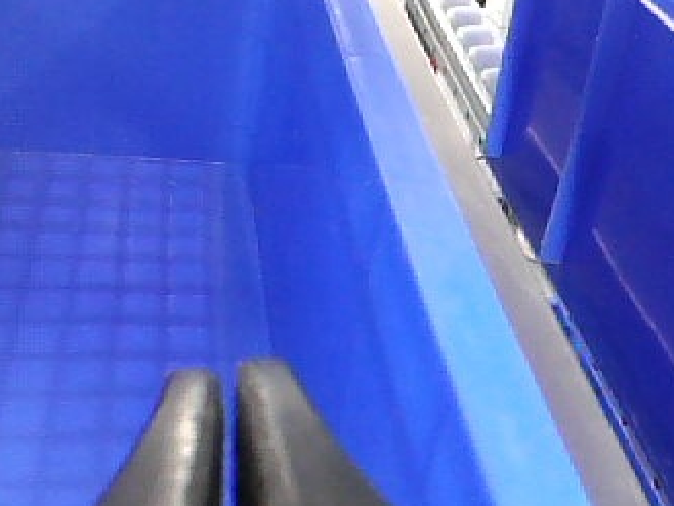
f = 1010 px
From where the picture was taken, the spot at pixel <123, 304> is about 420 millimetres away.
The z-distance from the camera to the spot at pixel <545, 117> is 507 millimetres.
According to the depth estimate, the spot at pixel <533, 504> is 164 millimetres from the camera.
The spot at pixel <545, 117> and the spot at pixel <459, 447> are 352 millimetres apart.
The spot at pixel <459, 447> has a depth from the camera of 179 millimetres.
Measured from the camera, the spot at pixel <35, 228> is 456 millimetres away.
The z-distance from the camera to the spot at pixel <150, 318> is 415 millimetres.
